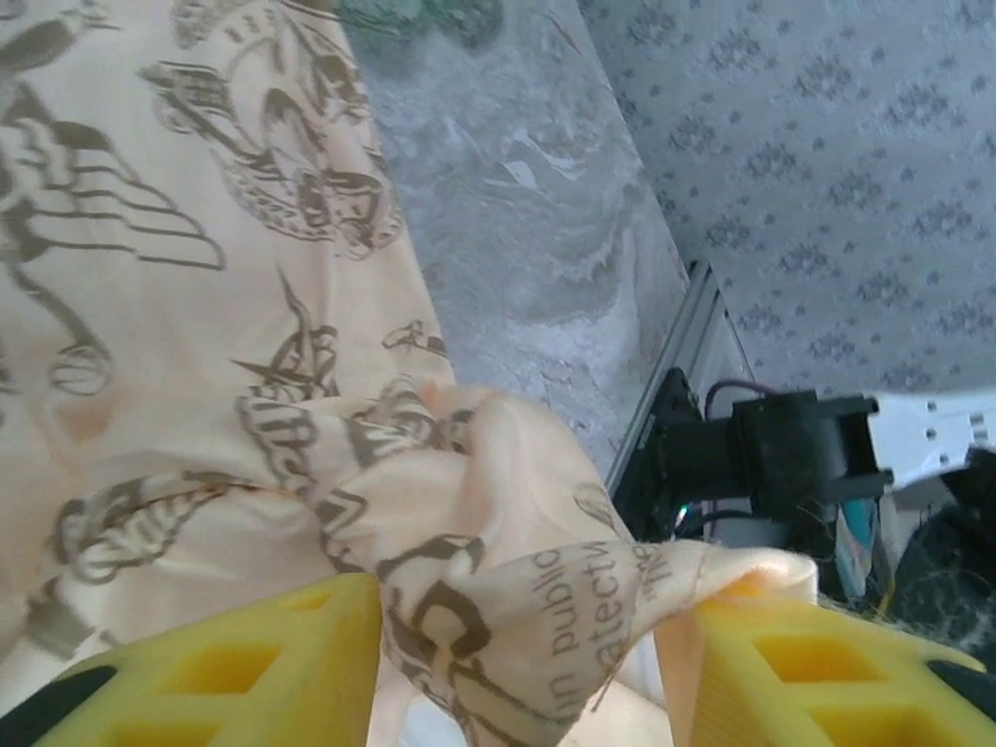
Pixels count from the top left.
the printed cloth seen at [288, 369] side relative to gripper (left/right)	left
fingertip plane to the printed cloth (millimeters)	144
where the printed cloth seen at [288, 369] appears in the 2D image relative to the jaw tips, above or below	above
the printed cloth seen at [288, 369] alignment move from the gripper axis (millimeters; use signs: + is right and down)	(-87, 29)
